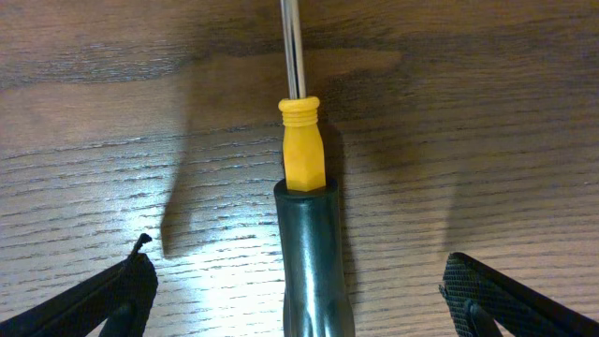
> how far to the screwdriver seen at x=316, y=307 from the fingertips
About 0.011 metres.
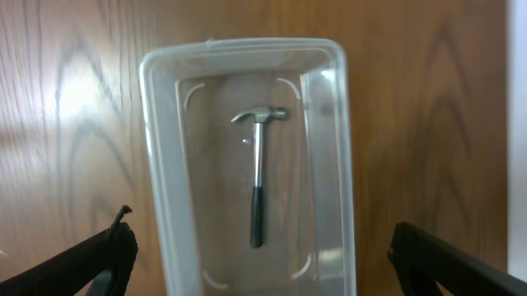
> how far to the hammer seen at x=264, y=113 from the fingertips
About 0.263 metres.
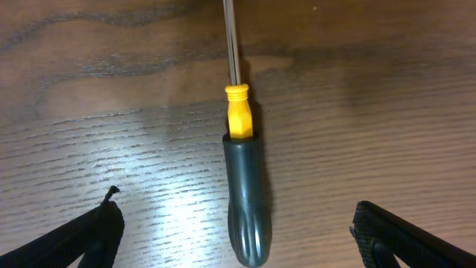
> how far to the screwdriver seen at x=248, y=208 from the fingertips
About 0.024 metres.
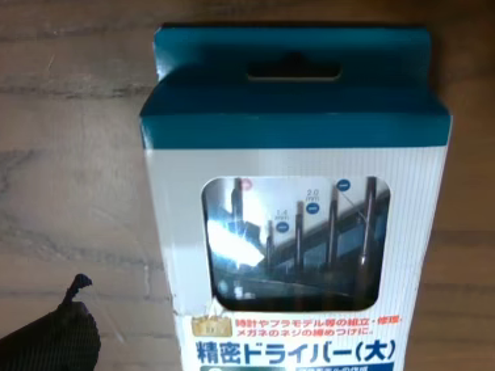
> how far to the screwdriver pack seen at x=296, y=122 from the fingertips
About 0.050 metres.
